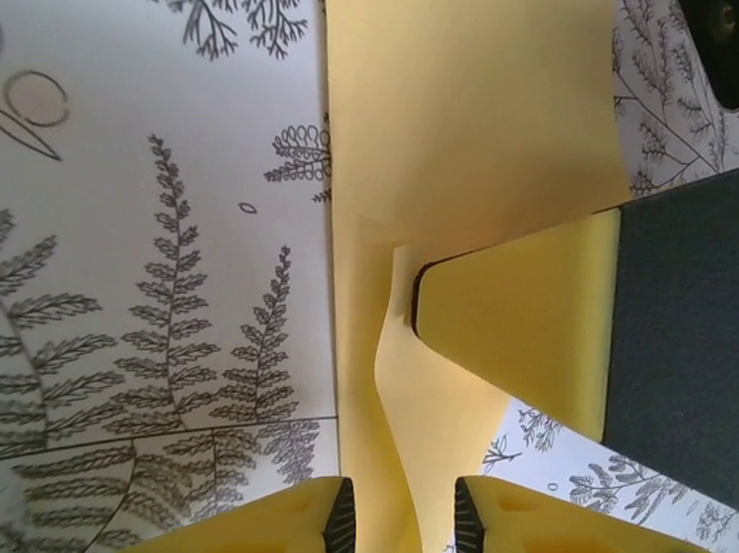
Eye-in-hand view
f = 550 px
Q: Can you tell me which is farther away, pixel (593,143) or pixel (414,532)?
A: Pixel (593,143).
Q: Distance of pixel (328,132) from the lens?
A: Approximately 10.6 centimeters.
Q: How far do you reckon pixel (108,359) is from pixel (705,341)?
A: Approximately 9.1 centimeters.
